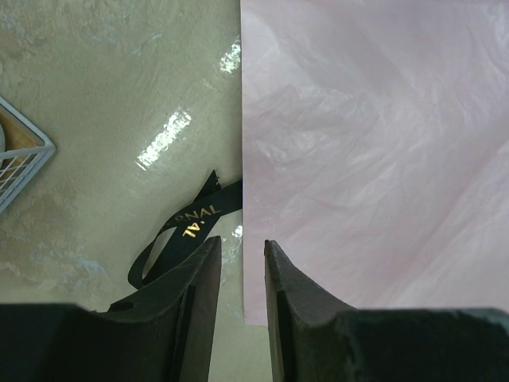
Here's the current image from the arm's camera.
[request] What is the Euclidean distance from the gripper fingertips to the black ribbon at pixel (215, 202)? Tell me briefly.
[reply] My estimate: 3.8 inches.
[request] How far forward until the jaws are level with the pink paper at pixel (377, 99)? Tell me briefly.
[reply] 4.7 inches from the fingertips.
[request] Where does the pink paper sit, left or right, with respect to the gripper? Tell me briefly.
[reply] Going by the photo, right.
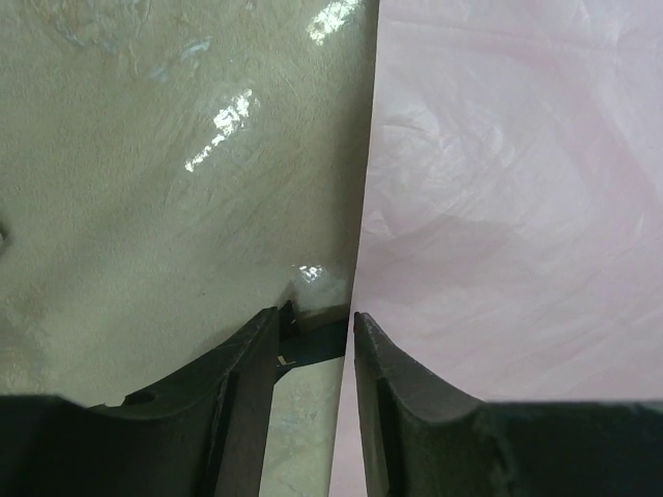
[request] What is the Euclidean distance from the gripper fingertips to the pink paper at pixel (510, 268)? Tell me briefly.
[reply] My estimate: 3.6 inches.
